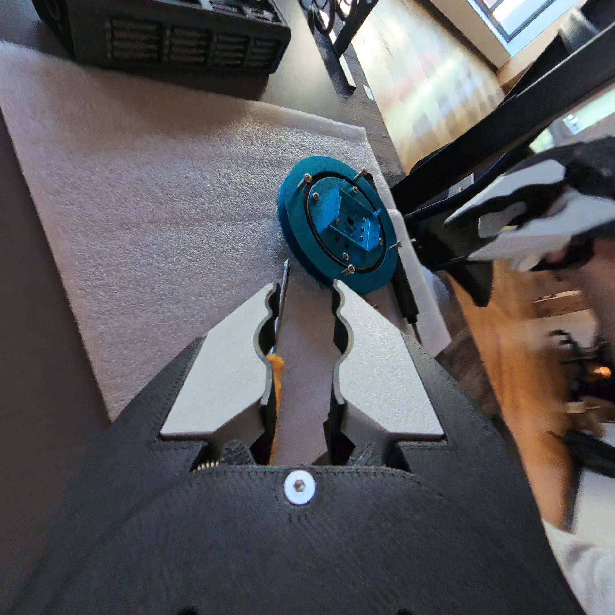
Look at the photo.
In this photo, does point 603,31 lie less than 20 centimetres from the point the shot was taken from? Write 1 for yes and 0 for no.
0
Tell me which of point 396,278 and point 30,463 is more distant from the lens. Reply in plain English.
Between point 396,278 and point 30,463, the more distant from the lens is point 396,278.
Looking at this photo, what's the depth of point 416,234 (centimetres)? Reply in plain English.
Measured from the camera, point 416,234 is 99.1 centimetres away.
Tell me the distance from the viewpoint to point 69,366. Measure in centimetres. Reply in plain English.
The z-distance from the camera to point 69,366 is 11.7 centimetres.
